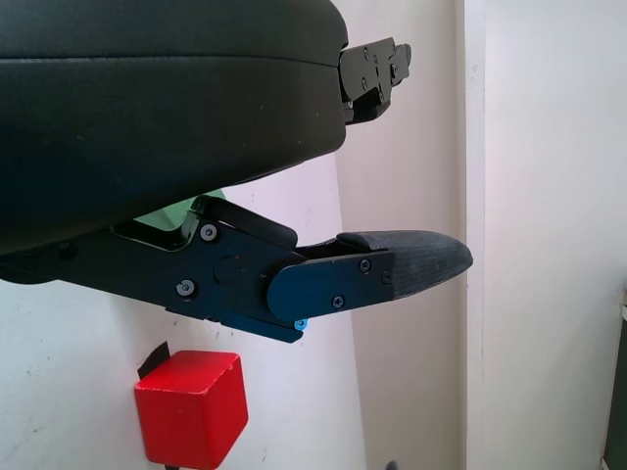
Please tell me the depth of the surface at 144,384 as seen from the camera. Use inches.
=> 8.0 in
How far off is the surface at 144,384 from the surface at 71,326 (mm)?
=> 55 mm
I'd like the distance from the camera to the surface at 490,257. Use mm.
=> 654 mm
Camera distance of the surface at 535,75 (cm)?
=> 56.4 cm
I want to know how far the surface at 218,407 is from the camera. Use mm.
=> 204 mm
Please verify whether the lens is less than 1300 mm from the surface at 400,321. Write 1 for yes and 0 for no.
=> 1
